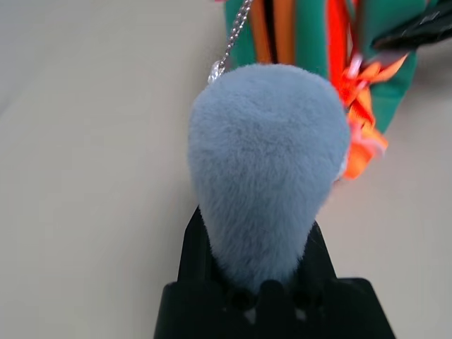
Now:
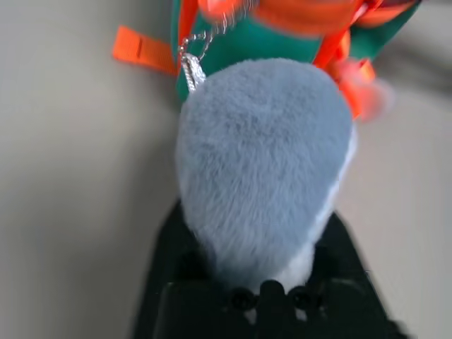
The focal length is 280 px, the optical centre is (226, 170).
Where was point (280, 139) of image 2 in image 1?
moved
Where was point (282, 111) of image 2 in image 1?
moved
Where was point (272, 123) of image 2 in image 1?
moved
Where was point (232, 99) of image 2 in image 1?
moved
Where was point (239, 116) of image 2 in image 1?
moved
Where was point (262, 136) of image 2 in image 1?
moved
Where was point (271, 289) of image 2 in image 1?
on the gripper
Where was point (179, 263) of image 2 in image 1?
on the gripper
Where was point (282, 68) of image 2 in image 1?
moved
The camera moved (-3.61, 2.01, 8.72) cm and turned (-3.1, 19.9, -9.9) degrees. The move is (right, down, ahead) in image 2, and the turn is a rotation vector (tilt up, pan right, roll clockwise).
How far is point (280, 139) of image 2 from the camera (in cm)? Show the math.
Same point in image 1: it moved, so can't triangulate
Depth ≈ 7.6 cm
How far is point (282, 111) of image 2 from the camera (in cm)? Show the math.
Same point in image 1: it moved, so can't triangulate
Depth ≈ 7.7 cm
